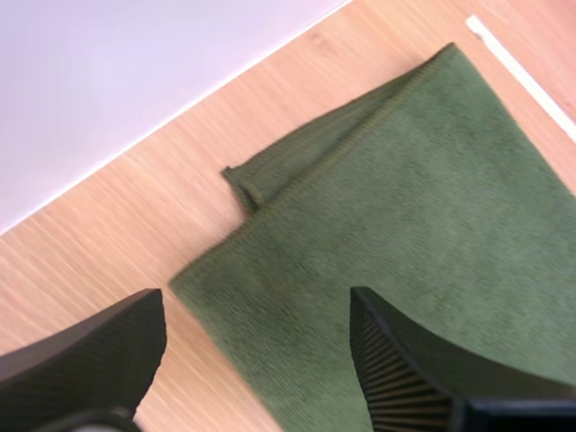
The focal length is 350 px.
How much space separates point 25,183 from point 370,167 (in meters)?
0.164

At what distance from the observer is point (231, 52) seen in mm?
191

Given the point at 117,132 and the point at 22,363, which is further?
the point at 117,132

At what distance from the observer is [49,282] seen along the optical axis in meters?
0.147

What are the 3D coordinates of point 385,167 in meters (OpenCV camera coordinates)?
(0.050, -0.025, 0.192)

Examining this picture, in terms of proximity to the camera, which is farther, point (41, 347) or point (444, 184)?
point (444, 184)

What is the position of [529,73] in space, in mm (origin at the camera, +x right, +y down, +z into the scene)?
(169, -101, 248)

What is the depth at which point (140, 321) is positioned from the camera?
0.344ft

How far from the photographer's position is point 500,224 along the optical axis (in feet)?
0.648

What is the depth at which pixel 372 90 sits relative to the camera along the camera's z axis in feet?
0.689

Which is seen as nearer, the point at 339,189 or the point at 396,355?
the point at 396,355

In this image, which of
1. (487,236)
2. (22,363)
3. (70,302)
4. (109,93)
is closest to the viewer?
(22,363)

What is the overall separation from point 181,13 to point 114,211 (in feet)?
0.372

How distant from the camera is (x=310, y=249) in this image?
0.177 metres

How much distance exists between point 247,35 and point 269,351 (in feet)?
0.554

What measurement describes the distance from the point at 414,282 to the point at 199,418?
11.9cm

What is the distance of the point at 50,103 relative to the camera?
16.2 centimetres

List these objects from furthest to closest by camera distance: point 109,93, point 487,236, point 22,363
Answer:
1. point 487,236
2. point 109,93
3. point 22,363

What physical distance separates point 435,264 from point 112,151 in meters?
0.170

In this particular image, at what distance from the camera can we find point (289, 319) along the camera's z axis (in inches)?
6.55

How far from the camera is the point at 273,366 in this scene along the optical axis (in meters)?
0.162

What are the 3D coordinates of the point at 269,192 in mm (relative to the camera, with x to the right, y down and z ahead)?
(-12, -11, 177)

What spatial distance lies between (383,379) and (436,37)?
229 mm
